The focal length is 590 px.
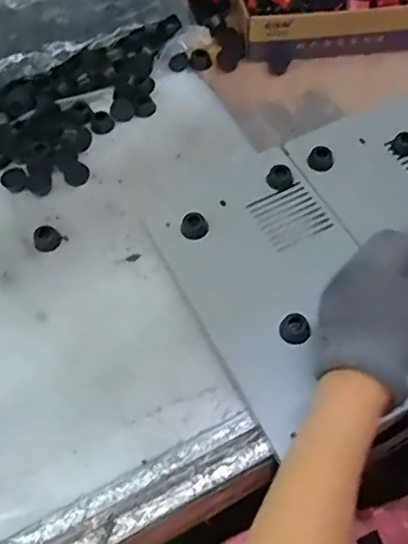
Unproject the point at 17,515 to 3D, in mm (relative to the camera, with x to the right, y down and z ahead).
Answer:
(-136, 178, 442)

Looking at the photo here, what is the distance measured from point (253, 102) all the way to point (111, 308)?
26.6 cm

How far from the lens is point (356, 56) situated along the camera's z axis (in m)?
0.64

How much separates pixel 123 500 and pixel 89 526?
0.03m

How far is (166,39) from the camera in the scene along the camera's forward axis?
64.3 centimetres

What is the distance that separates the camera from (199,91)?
631mm

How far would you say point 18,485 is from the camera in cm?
45.4

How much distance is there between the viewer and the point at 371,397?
0.37 meters

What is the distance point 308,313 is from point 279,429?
98 mm

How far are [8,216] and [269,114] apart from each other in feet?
0.93

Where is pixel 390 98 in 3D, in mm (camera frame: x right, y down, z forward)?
(200, -186, 618)

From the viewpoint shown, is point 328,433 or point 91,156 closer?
point 328,433

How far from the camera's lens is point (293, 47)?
2.085ft

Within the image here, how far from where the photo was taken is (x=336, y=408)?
39.7cm

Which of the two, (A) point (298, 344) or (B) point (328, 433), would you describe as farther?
(A) point (298, 344)

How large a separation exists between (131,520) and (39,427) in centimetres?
10.4

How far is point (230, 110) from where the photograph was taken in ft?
2.02

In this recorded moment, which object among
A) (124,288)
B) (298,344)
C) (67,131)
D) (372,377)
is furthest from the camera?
(67,131)

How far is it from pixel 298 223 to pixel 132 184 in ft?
0.55

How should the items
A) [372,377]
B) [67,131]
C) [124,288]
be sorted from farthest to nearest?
[67,131], [124,288], [372,377]

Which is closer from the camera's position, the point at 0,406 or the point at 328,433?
the point at 328,433

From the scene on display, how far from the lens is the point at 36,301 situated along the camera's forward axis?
0.53 metres

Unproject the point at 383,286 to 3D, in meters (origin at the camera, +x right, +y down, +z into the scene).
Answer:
(0.121, 0.009, 0.392)
